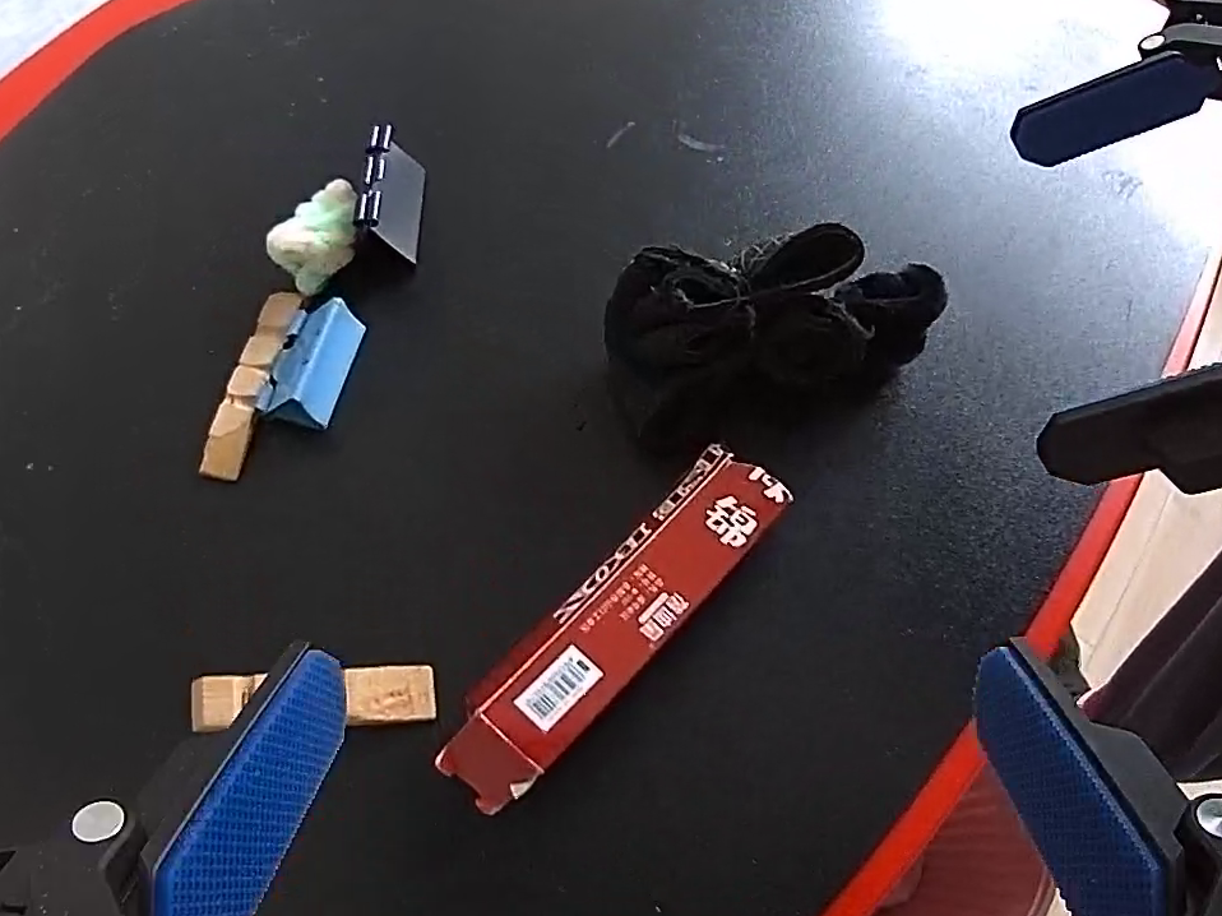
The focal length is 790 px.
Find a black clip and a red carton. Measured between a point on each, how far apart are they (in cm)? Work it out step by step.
Black clip: at (393, 204), depth ≈ 20.5 cm
Red carton: at (618, 629), depth ≈ 14.9 cm
Difference in the image plane ≈ 12.2 cm
Depth difference = 20.5 − 14.9 = 5.6 cm
Straight-line distance = √(difference in the image plane² + depth difference²) = √(12.2² + 5.6²) = 13.4 cm
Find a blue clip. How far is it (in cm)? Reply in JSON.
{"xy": [320, 368], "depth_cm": 18.5}
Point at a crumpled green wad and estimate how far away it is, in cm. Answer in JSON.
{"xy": [313, 234], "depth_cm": 19.2}
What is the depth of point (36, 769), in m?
0.14
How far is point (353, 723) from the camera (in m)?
0.15
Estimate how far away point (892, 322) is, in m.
0.18
